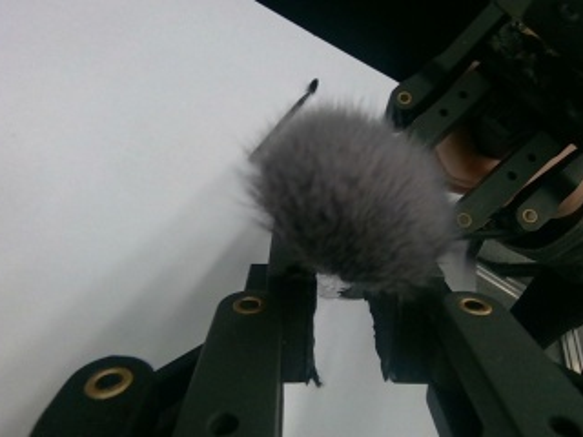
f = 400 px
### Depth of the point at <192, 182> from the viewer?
Around 25.0 cm.

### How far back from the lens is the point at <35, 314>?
That's 16.5 cm.

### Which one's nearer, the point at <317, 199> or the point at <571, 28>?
The point at <317, 199> is in front.

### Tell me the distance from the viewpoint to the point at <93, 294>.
It's about 17.9 cm away.

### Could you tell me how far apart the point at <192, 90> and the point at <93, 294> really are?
Around 19.8 cm, point to point.

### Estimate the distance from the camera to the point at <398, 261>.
I'd estimate 7.5 cm.

